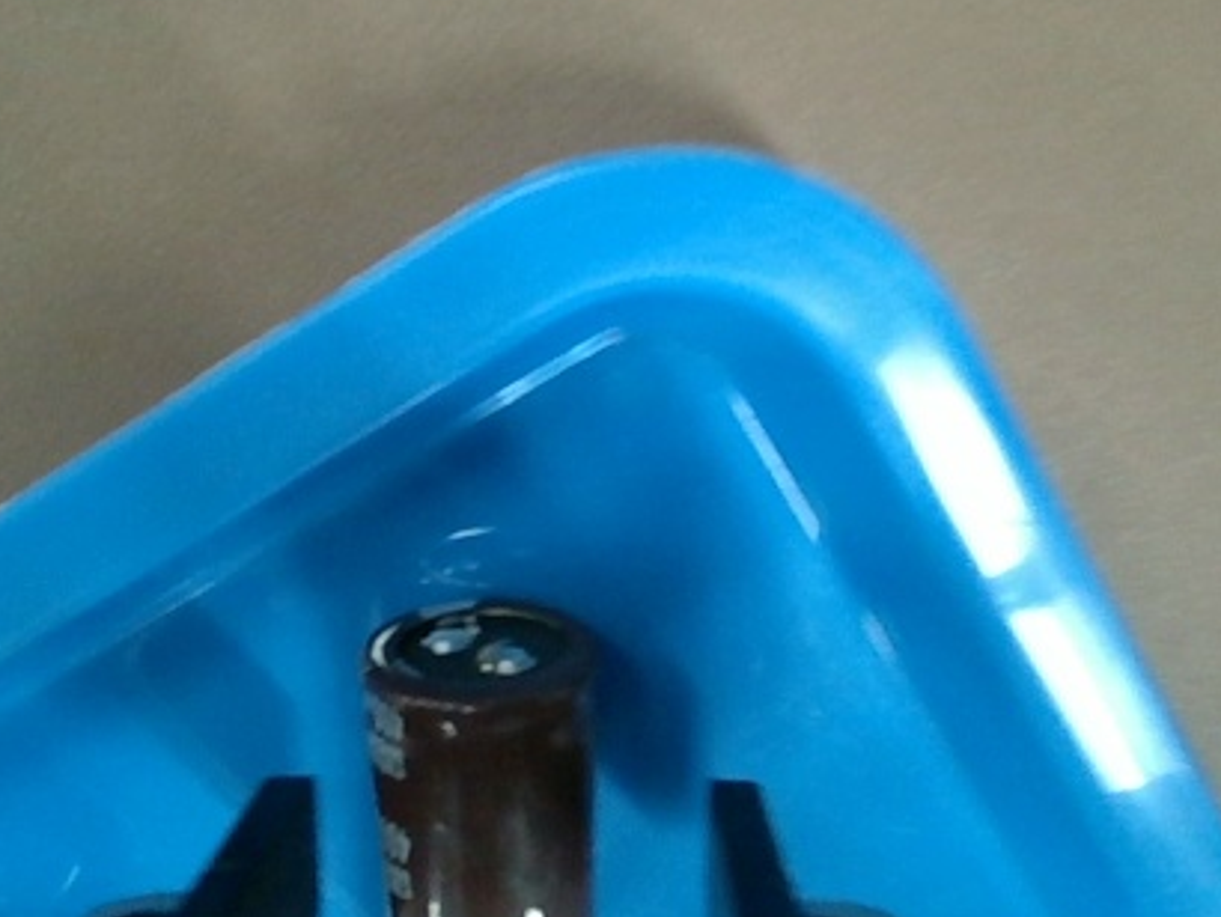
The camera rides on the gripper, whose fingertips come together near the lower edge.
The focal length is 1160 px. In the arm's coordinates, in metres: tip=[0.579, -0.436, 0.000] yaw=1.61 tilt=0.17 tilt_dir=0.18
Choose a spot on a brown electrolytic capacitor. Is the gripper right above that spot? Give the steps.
Brown electrolytic capacitor: pixel (480, 864)
Spot straight below the gripper: (508, 877)
Gap right in the picture ≈ -0.002 m
Gap up in the picture ≈ 0.020 m
Picture right, in the arm's axes = (cos(yaw), sin(yaw)) = (cos(1.61), sin(1.61)) = (-0.039, 0.999)
Picture up, in the arm's axes = (-sin(yaw), cos(yaw)) = (-0.999, -0.039)
Move = gap right × picture right + gap up × picture up = -0.002 × (-0.039, 0.999) + 0.020 × (-0.999, -0.039) = (-0.020, -0.003) m
Target = tip + move = (0.579, -0.436) + (-0.020, -0.003) = (0.559, -0.439) m
Length of the move = √((-0.020)² + (-0.003)²) = 0.02022 m
Lined up (within 0.02 m)? 0.02022 ≥ 0.02, so no
